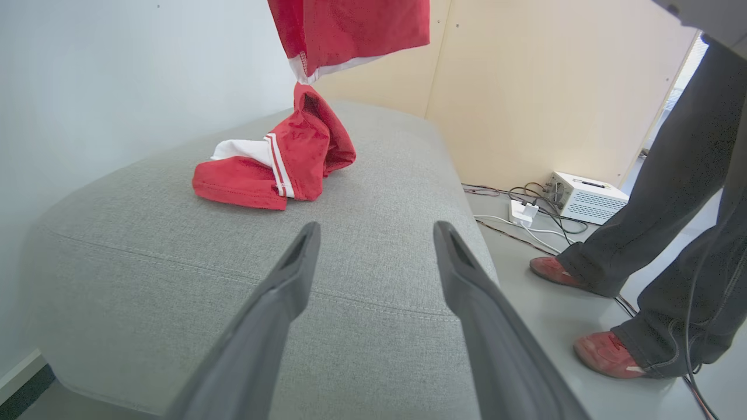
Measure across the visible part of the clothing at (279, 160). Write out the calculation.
Physical size ≈ 15.5 cm
Opposite edges: (226, 202), (337, 117)
Apparent size = √((337 − 226)² + (202 − 117)²) = 140 px
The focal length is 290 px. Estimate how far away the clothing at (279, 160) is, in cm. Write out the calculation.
Depth = focal length × physical size / apparent size = 290 × 15.5 / 140 = 32.1 cm
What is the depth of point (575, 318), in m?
0.76
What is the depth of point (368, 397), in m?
0.26
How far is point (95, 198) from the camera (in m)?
0.29
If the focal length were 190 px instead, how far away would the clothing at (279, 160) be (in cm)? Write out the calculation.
Depth = focal length × physical size / apparent size = 190 × 15.5 / 140 = 21.0 cm
